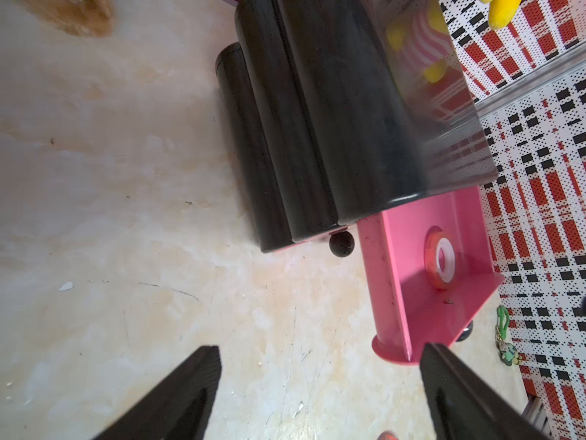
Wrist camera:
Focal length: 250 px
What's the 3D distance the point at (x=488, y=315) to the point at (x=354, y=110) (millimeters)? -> 621 mm
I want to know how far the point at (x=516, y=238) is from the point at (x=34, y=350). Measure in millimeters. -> 864 mm
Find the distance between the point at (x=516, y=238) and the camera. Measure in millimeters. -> 594 mm
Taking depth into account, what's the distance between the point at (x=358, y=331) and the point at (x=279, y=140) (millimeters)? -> 242 mm
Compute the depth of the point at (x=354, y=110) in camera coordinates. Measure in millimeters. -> 138 mm
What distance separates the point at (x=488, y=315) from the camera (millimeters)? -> 522 mm
